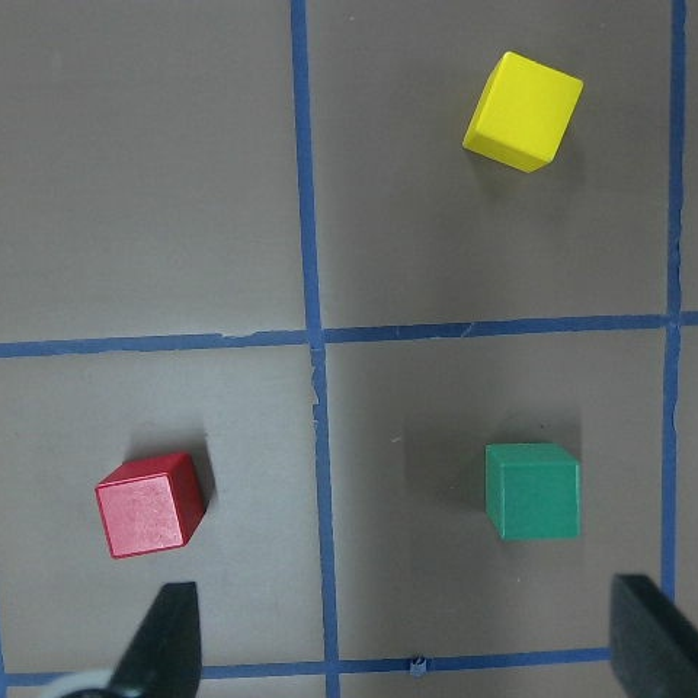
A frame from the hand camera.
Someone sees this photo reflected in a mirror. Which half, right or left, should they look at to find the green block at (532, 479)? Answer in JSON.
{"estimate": "left"}
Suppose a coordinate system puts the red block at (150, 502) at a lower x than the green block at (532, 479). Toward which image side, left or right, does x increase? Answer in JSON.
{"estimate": "right"}
